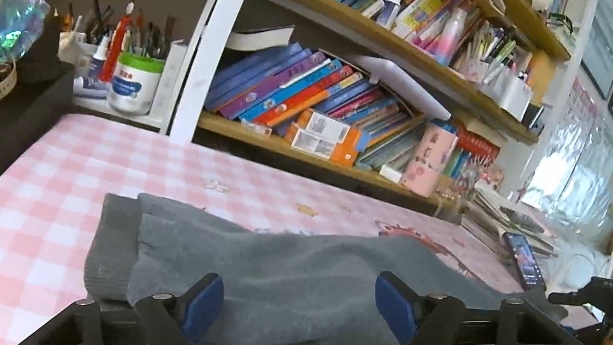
Looking at this photo, what's the depth of the pink checked tablecloth at (x=40, y=207)? (Unit: cm)
25.1
Which is at less depth: the pink cup at (x=431, y=161) or the pen jar at (x=133, y=82)?
pen jar
How wide must the gripper open to fit around the pink cup at (x=431, y=161)? (Unit: cm)
7.6
Compute the depth of the bookshelf at (x=348, y=112) in camera coordinates. (Unit: cm)
73.9
Estimate the physical length of the pink cup at (x=431, y=161) from the picture. (Unit: cm)
16.2
